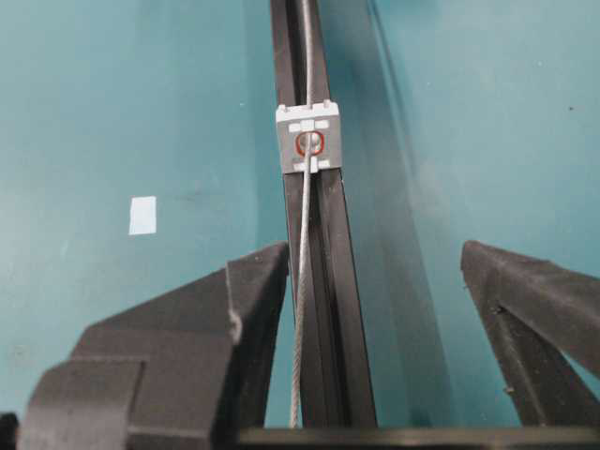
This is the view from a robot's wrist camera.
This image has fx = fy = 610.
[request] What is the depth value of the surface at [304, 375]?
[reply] 6.7 inches.
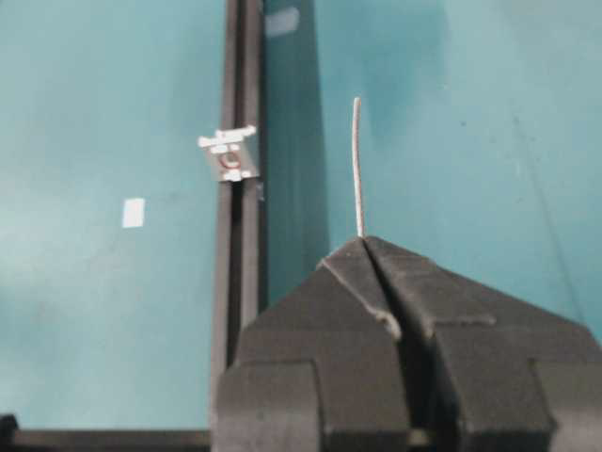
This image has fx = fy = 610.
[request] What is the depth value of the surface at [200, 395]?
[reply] 10.8 inches.
